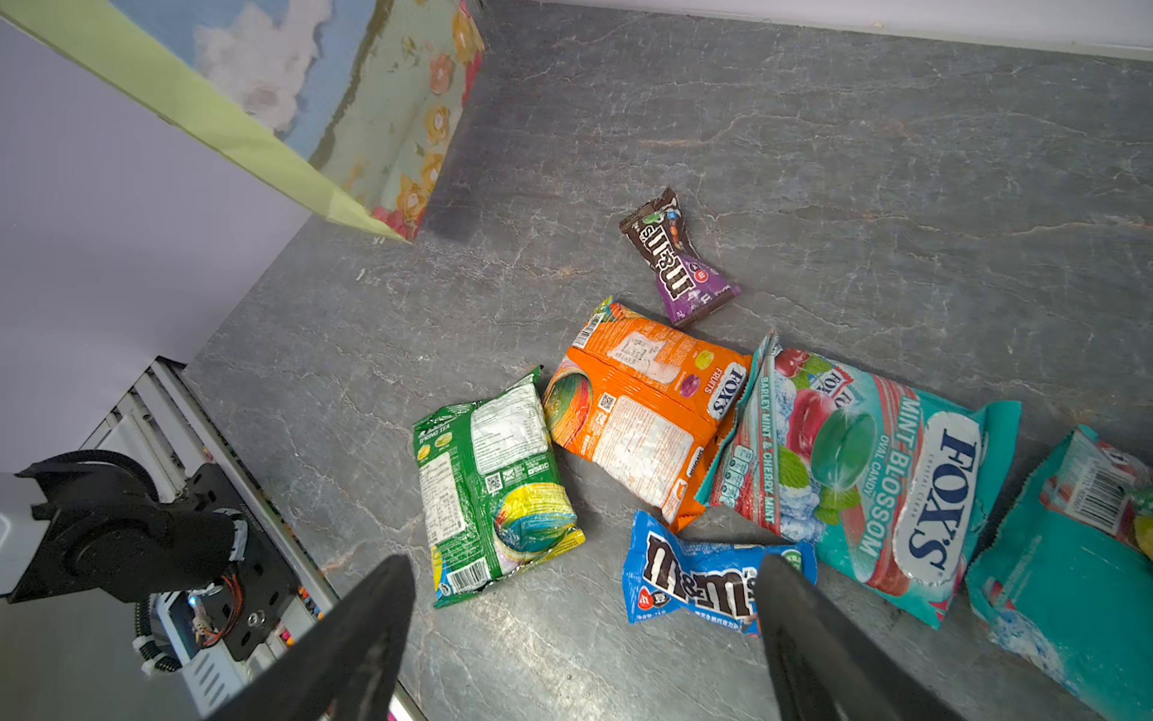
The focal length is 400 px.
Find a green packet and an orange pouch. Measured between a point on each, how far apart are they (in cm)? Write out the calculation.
Green packet: pixel (498, 509), depth ≈ 30.1 cm
Orange pouch: pixel (642, 394), depth ≈ 30.2 cm
Gap across the image ≈ 13.4 cm
Depth gap = 30.2 - 30.1 = 0.1 cm
Total distance = √(gap across the image² + depth gap²) = √(13.4² + 0.1²) = 13.4 cm
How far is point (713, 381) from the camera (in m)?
0.296
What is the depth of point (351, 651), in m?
0.073
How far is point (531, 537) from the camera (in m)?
0.293
